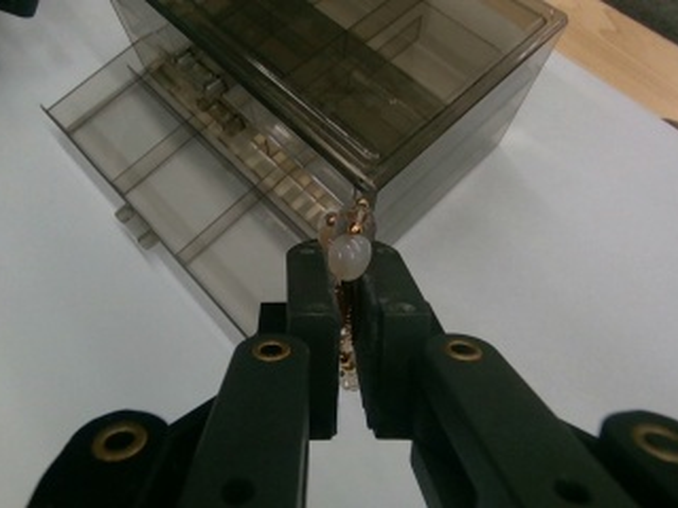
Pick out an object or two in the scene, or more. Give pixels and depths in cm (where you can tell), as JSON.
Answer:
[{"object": "bracelet", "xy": [348, 255]}, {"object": "box", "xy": [363, 73], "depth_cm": 21.7}, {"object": "drawer", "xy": [162, 180], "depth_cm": 30.4}]

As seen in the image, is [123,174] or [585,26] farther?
[585,26]

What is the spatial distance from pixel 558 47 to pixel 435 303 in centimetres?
24.1

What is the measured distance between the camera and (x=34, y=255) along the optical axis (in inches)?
11.28

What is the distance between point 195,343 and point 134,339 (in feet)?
0.126

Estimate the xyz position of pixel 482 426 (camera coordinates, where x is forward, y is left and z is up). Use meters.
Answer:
(0.058, -0.017, -0.021)

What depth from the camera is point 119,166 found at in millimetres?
310

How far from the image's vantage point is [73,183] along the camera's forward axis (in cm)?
30.6

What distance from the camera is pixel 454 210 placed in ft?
0.975

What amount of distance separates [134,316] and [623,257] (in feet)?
0.971

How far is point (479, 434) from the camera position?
0.057 meters

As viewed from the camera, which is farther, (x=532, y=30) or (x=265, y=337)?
(x=532, y=30)

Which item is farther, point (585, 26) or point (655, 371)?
point (585, 26)

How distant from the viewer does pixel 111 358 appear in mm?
262

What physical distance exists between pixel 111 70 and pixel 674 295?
387 mm

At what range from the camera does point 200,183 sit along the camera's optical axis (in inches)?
11.95

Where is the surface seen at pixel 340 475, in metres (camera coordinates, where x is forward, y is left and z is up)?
(0.240, 0.000, -0.116)

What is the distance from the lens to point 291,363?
7.0 cm
